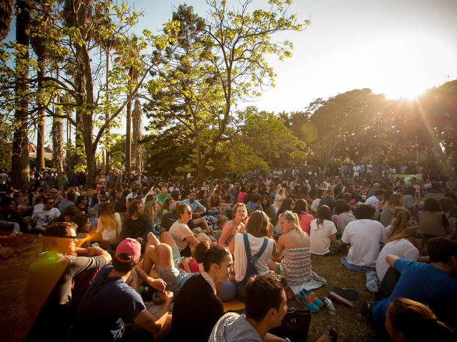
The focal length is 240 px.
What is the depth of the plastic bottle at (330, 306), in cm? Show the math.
Edges: (325, 296), (334, 314)
Real size across the view ≈ 29.6 cm
Apparent size = √((334 - 325)² + (314 - 296)²) = 20 px
Depth = focal length × real size / apparent size = 240 × 29.6 / 20 = 355.2 cm
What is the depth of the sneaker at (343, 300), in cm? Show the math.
Edges: (329, 293), (353, 306)
Real size across the view ≈ 43.7 cm
Apparent size = √((353 - 329)² + (306 - 293)²) = 27 px
Depth = focal length × real size / apparent size = 240 × 43.7 / 27 = 388.4 cm
